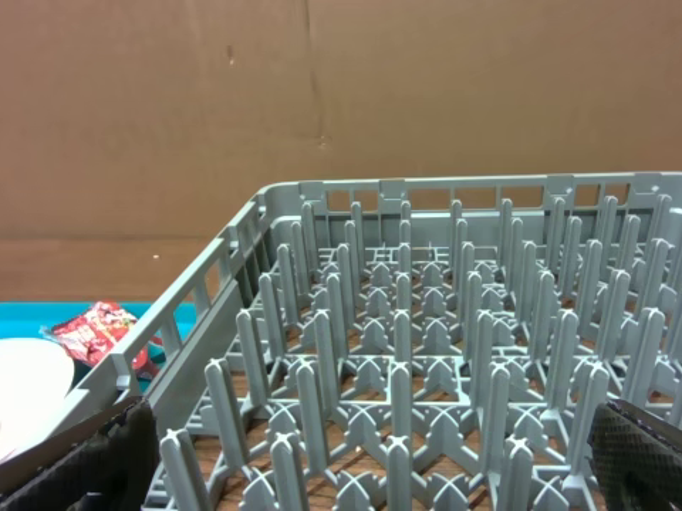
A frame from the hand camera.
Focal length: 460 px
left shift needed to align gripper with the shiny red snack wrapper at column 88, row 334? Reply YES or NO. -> YES
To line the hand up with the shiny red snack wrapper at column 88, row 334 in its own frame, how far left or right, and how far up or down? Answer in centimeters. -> It's 25.6 cm left and 16.4 cm down.
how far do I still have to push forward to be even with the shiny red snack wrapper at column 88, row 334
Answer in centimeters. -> 26.7 cm or so.
